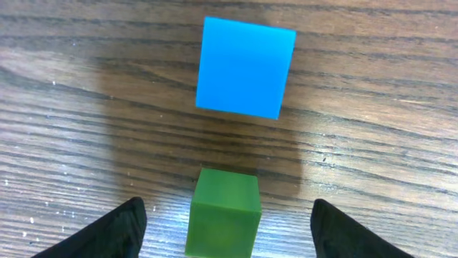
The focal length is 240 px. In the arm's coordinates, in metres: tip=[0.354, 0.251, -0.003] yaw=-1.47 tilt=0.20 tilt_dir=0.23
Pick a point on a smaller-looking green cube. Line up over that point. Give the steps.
Smaller-looking green cube: pixel (225, 213)
Where the gripper would land: (228, 203)
Gap right in the image: about 0.000 m
Gap up in the image: about 0.006 m, after correcting for the viewing angle (in raw pixels, the point is below the landing spot)
Image right, in the arm's axes = (cos(yaw), sin(yaw)) = (cos(-1.47), sin(-1.47)) = (0.101, -0.995)
Image up, in the arm's axes = (-sin(yaw), cos(yaw)) = (0.995, 0.101)
Move = gap right * image right + gap up * image up = 0.000 * (0.101, -0.995) + 0.006 * (0.995, 0.101) = (0.006, 0.001) m
Goal = tip + move = (0.354, 0.251) + (0.006, 0.001) = (0.360, 0.252) m
Length of the move = sqrt(0.006^2 + 0.001^2) = 0.006 m
Lined up before moving (within 0.02 m)? 0.006 < 0.02, so yes
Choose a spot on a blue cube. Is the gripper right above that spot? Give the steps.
Blue cube: pixel (245, 66)
Where the gripper would land: (228, 203)
Gap right in the image: about 0.005 m
Gap up in the image: about 0.057 m
Image right, in the arm's axes = (cos(yaw), sin(yaw)) = (cos(-1.47), sin(-1.47)) = (0.101, -0.995)
Image up, in the arm's axes = (-sin(yaw), cos(yaw)) = (0.995, 0.101)
Move = gap right * image right + gap up * image up = 0.005 * (0.101, -0.995) + 0.057 * (0.995, 0.101) = (0.057, 0.001) m
Goal = tip + move = (0.354, 0.251) + (0.057, 0.001) = (0.411, 0.252) m
Length of the move = sqrt(0.057^2 + 0.001^2) = 0.057 m
Lined up (within 0.02 m)? 0.057 >= 0.02, so no
